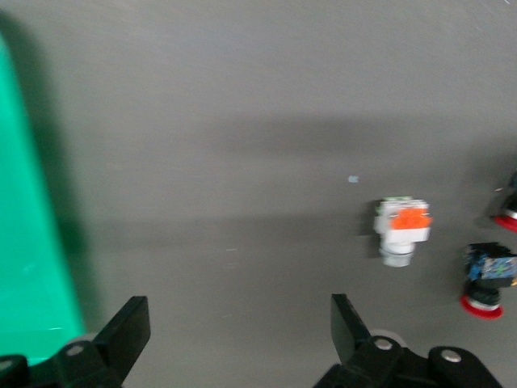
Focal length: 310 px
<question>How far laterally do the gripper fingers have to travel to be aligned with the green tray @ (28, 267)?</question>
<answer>Best guess: 21.6 cm left.</answer>
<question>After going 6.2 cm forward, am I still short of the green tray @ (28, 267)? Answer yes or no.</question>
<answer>yes</answer>
